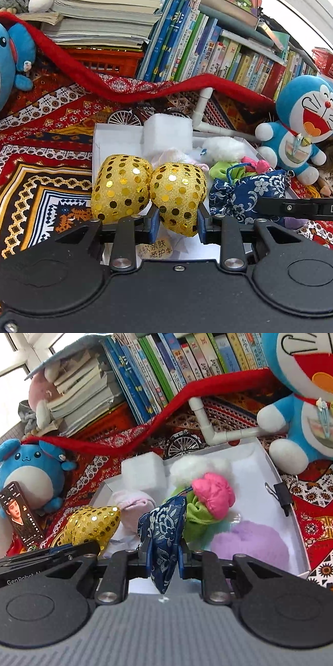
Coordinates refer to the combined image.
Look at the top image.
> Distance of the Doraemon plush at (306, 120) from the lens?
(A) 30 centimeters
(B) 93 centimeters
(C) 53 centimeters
A
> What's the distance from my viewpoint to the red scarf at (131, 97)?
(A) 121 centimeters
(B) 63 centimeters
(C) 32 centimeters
C
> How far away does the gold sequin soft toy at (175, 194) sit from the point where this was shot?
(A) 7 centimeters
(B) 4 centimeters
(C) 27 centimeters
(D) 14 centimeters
D
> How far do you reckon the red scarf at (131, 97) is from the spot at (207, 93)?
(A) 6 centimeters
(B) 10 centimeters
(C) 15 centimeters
C
